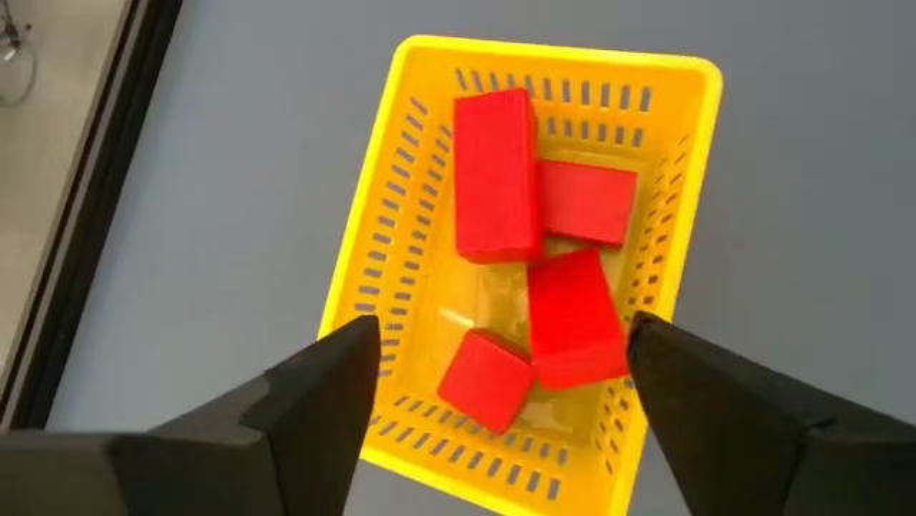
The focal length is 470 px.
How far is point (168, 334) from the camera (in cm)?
27.6
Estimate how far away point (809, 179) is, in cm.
18.5
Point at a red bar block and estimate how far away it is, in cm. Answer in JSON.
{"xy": [577, 330], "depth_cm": 16.7}
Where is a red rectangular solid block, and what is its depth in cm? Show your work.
Location: (497, 194)
Endpoints: (455, 179), (535, 173)
Apparent size = sqrt((535 - 455)^2 + (179 - 173)^2) = 80 px
True size ≈ 3.0 cm
Depth = focal length * true size / apparent size = 470 * 3.0 / 80 = 17.6 cm
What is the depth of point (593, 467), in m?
0.177
